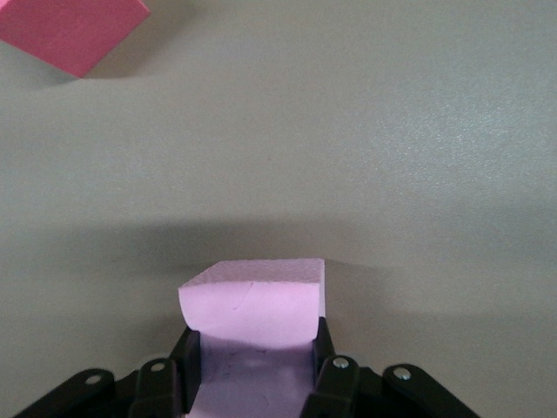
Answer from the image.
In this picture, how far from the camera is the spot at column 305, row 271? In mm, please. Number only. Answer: 154
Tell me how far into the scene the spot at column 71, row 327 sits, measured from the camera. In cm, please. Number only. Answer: 20.8
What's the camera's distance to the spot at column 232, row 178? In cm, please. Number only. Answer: 19.5
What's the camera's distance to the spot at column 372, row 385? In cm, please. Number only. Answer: 11.0
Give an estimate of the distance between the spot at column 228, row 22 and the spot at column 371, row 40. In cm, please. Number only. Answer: 8.1
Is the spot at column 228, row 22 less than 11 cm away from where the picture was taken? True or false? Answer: False
